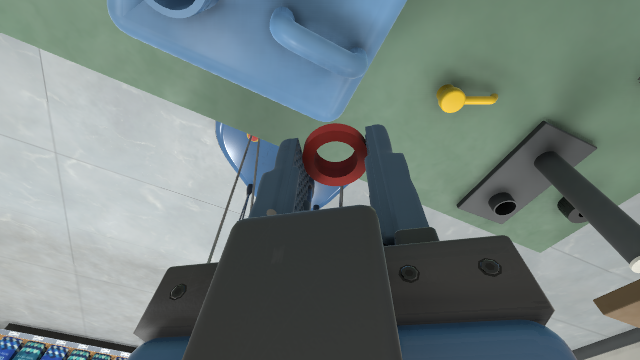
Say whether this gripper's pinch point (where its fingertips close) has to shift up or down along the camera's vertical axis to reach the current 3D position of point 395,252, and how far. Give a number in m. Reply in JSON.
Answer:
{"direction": "down", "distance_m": 0.034}

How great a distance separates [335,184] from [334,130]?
0.036 meters

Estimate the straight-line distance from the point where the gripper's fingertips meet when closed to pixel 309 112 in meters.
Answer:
0.063

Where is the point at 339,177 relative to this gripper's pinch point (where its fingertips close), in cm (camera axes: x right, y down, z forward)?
(0.3, 1.4, 0.3)

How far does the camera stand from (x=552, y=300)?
2065 mm

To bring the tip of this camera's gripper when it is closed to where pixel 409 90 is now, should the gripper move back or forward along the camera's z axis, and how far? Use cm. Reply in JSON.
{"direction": "forward", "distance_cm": 20.8}

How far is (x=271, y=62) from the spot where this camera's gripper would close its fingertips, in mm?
79

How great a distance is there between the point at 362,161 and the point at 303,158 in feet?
0.107

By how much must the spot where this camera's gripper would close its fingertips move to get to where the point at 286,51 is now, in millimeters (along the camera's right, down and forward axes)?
(-30, -68, 21)

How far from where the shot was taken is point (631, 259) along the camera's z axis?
281 millimetres

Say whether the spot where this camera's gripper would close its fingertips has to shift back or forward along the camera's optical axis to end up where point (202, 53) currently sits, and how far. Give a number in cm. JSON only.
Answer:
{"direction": "forward", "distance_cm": 2.4}

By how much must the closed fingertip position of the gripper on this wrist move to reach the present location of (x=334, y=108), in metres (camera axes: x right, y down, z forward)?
(0.002, -0.037, 0.046)

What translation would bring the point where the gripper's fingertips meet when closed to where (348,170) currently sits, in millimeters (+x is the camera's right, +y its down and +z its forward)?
(8, 10, 4)

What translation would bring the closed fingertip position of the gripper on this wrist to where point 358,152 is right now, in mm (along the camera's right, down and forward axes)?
(12, 1, -8)

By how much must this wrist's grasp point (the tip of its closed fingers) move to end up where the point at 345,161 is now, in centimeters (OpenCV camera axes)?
(0.7, 0.4, 1.3)

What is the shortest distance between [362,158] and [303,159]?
32mm

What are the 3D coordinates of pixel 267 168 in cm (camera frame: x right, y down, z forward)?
(-19.8, -4.3, 104.3)

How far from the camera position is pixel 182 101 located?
386mm

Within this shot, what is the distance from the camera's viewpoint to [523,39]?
323 millimetres

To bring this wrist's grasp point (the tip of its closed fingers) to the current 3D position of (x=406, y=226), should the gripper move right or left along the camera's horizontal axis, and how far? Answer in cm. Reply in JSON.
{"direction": "right", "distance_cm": 1.9}
